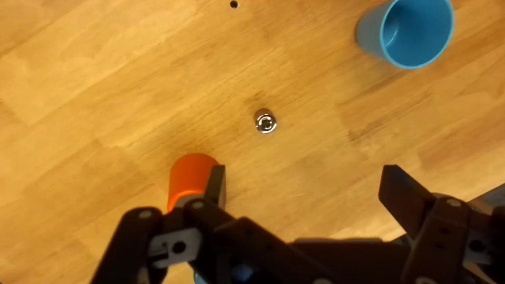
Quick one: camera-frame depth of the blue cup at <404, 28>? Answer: I'd say 34.9 cm.
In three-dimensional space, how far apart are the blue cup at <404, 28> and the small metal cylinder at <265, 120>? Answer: approx 20.0 cm
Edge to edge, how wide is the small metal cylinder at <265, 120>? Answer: 2.6 cm
